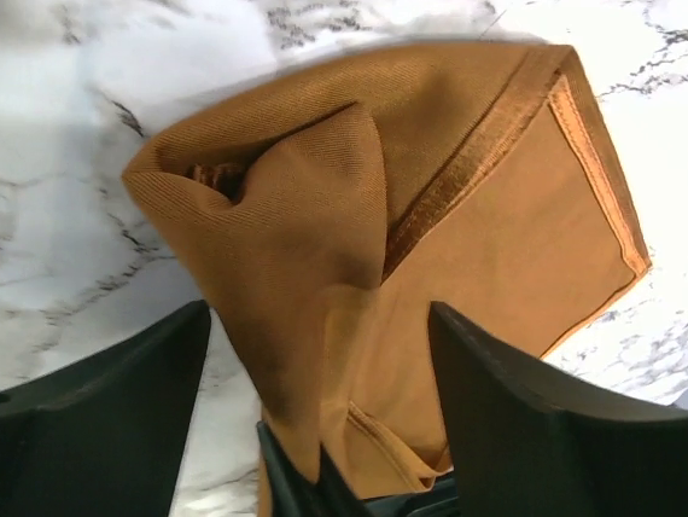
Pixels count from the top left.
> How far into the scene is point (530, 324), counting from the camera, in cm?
25.7 centimeters.
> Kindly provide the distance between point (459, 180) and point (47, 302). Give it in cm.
13.0 centimeters.
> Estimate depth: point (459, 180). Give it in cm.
15.8 centimeters.
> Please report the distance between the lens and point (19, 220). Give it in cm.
11.3 centimeters.
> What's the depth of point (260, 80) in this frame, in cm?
11.6 centimeters.
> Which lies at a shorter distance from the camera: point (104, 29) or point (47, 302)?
Point (104, 29).
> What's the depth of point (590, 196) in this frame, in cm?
20.5 centimeters.
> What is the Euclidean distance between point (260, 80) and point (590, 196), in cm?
15.7 centimeters.
